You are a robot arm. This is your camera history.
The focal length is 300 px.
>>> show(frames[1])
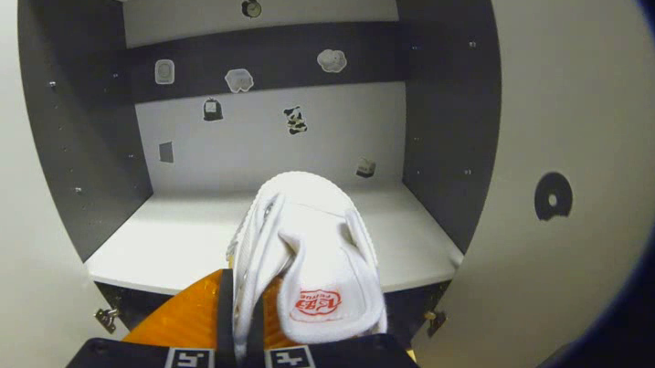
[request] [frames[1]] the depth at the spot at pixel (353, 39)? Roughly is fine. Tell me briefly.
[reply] Close to 44 centimeters.
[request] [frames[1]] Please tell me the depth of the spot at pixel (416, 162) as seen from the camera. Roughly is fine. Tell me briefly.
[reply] Around 50 centimeters.
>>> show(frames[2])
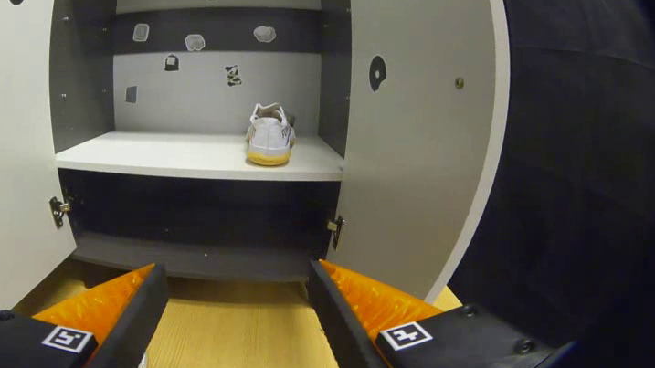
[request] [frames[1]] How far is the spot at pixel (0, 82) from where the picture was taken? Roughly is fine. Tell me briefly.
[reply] Around 12 centimeters.
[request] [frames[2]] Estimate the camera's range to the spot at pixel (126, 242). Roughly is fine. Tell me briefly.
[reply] 45 centimeters from the camera.
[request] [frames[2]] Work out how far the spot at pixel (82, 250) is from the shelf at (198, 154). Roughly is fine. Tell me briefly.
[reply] Close to 31 centimeters.
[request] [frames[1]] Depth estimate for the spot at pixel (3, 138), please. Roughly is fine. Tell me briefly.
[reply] I'd estimate 14 centimeters.
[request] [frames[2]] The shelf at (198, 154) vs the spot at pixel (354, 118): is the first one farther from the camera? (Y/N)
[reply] Y
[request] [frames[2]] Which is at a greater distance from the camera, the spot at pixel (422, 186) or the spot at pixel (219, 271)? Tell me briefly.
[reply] My answer is the spot at pixel (219, 271).
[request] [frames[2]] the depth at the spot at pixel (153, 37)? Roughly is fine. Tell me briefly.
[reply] Approximately 49 centimeters.
